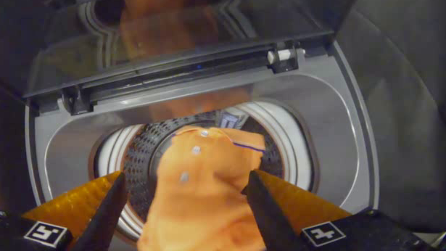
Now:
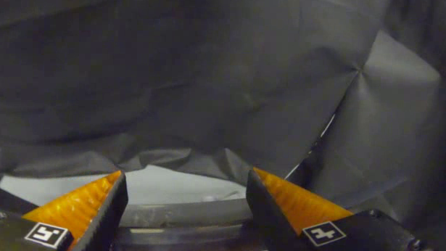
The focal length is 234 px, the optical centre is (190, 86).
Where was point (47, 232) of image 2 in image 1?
on the gripper
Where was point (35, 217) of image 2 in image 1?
on the gripper
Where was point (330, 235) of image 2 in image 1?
on the gripper
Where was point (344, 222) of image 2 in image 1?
on the gripper
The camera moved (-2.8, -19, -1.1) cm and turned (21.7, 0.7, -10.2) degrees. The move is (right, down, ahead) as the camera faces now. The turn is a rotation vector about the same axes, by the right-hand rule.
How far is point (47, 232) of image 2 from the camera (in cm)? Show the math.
Same point in image 1: it moves with the camera, so can't triangulate
Estimated depth ≈ 6.3 cm
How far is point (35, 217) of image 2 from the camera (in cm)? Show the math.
Same point in image 1: it moves with the camera, so can't triangulate
Estimated depth ≈ 7.5 cm
